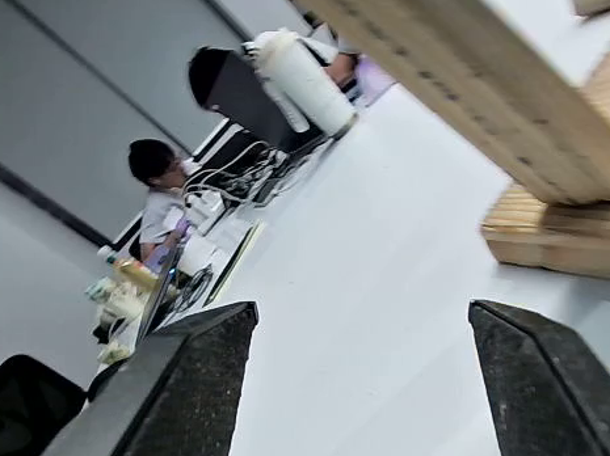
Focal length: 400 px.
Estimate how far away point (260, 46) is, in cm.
65.9
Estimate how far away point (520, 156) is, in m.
0.142
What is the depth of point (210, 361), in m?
0.077
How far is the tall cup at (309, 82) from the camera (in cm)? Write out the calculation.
Physical size ≈ 7.5 cm
Endpoints: (292, 100), (324, 68)
Size in the image = √((324 − 292)² + (100 − 68)²) = 45 px
Depth = focal length × physical size ÷ size in the image = 400 × 7.5 ÷ 45 = 66.7 cm
